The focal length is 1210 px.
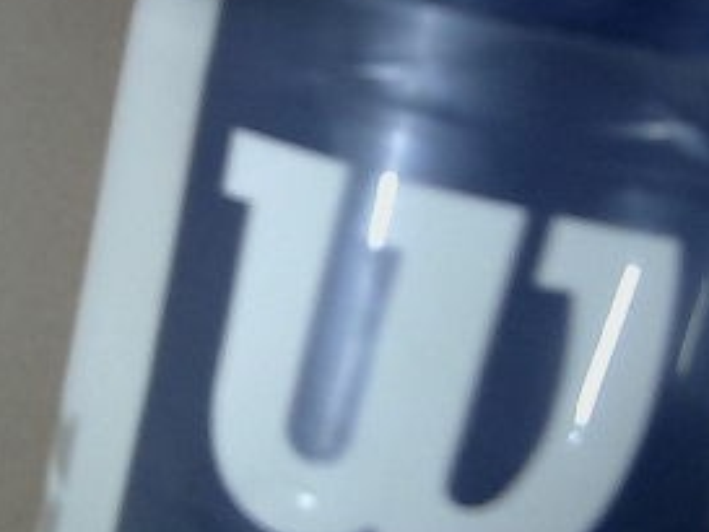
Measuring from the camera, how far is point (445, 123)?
110mm

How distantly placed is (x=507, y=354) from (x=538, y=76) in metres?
0.026

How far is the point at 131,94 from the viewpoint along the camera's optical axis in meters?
0.137

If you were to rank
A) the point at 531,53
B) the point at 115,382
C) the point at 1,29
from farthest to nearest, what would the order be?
1. the point at 1,29
2. the point at 115,382
3. the point at 531,53

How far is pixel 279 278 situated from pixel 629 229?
33 millimetres

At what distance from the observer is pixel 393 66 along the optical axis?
0.110m

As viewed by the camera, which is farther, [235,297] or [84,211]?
[84,211]

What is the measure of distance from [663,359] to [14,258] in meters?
0.095

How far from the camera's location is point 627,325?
11.6 centimetres

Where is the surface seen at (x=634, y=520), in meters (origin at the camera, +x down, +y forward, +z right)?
(0.024, 0.121, 0.027)

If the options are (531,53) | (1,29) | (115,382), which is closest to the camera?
(531,53)

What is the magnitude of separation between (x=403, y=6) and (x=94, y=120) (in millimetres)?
70

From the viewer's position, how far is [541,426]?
116 millimetres

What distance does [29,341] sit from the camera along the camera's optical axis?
17.4 centimetres

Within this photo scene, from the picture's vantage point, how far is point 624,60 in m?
0.109

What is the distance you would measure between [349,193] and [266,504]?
3.2cm

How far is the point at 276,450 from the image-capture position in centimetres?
11.9

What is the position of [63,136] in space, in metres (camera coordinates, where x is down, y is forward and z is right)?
(-0.018, 0.166, -0.041)

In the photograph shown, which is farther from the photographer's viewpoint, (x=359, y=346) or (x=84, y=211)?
(x=84, y=211)

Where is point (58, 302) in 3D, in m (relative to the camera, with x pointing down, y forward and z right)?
(0.005, 0.172, -0.043)

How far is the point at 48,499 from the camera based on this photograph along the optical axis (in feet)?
0.589

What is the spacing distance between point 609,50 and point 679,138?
0.011m
